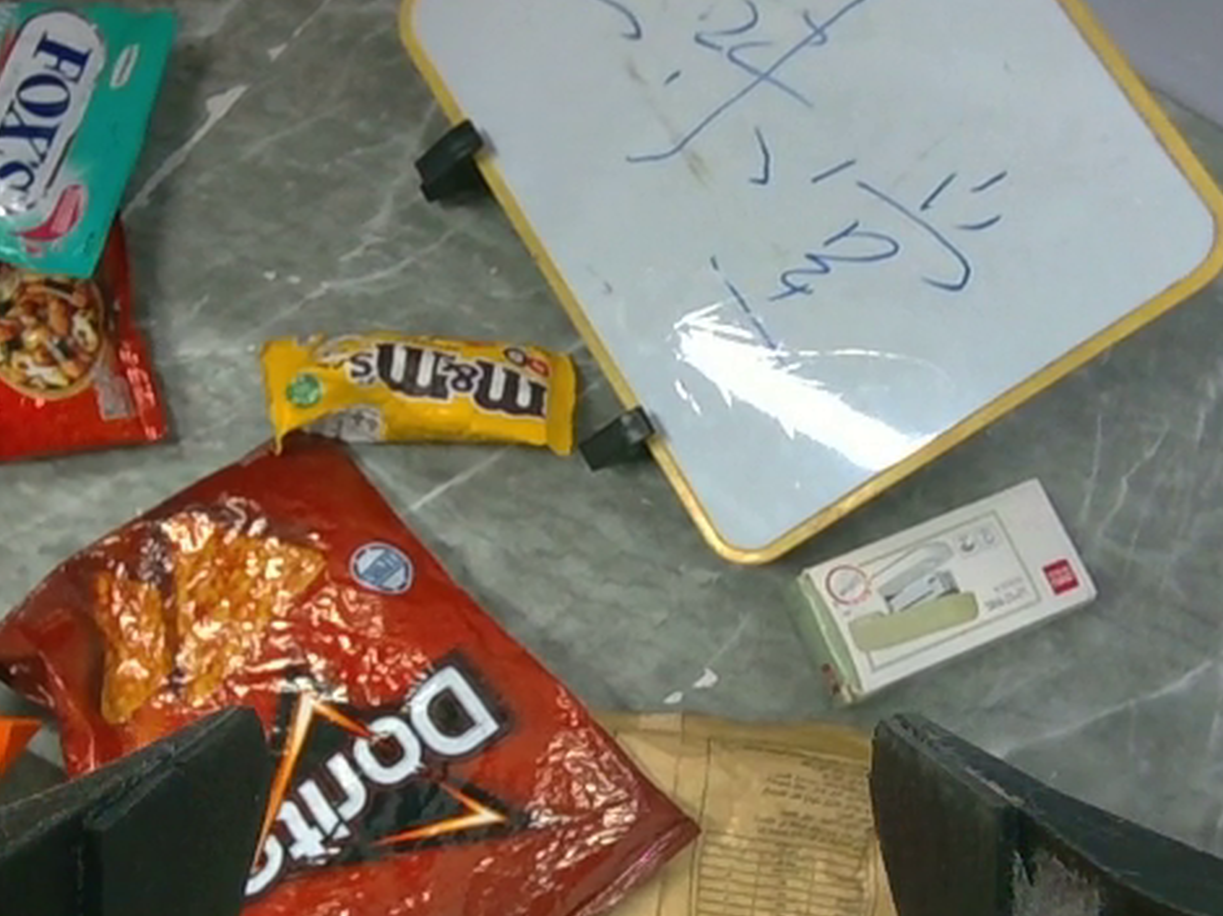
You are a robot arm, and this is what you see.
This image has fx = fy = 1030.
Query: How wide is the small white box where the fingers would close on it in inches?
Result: around 2.0 inches
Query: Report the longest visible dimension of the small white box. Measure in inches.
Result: around 4.5 inches
